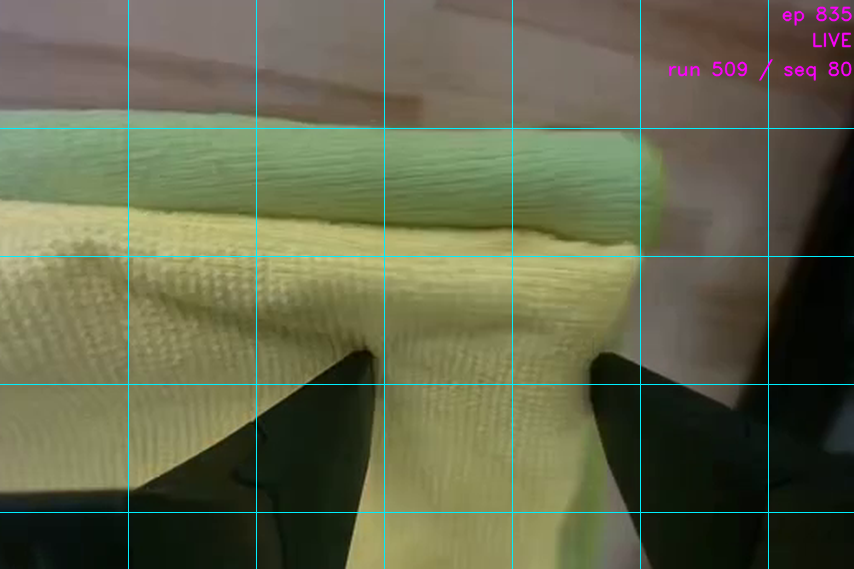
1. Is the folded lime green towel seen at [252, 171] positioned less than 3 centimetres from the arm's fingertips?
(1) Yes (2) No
(2) No
